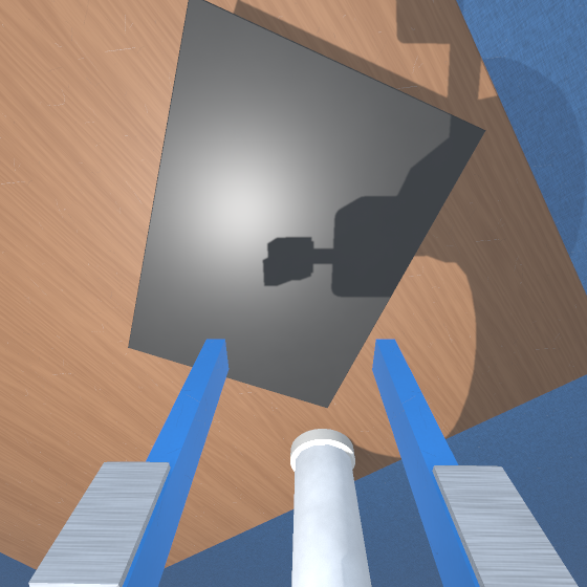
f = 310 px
up-down alignment to the box at (285, 205), tool frame (centimeters; positive means up): +6
end effector to the box at (285, 205) axial (centimeters): 9
wrist-cam fingertip alignment to the spot at pixel (304, 77) (centimeters; count right and up as positive): +0, +13
the spot at pixel (151, 323) or the spot at pixel (478, 385) closer to end-of-arm tool: spot at pixel (151, 323)
the box at (285, 205) L-R distance from jaws (centimeters; count right as positive): -1
jaw tips to the spot at pixel (304, 77) forward along the approach axis (centimeters): 9
